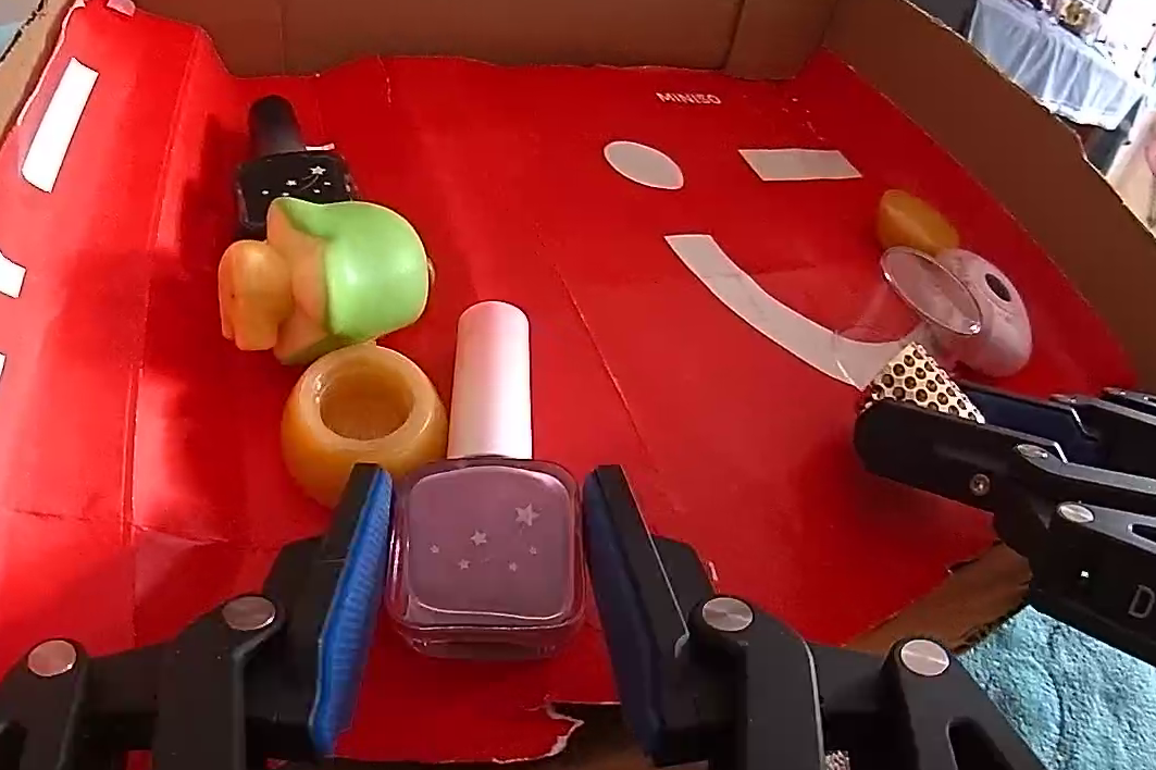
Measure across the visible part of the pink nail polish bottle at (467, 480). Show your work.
Physical size ≈ 3.0 cm
Opposite edges: (405, 480), (572, 480)
Size in the image = 572 - 405 = 167 px
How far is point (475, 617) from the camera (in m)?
0.103
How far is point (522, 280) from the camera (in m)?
0.185
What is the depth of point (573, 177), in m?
0.224
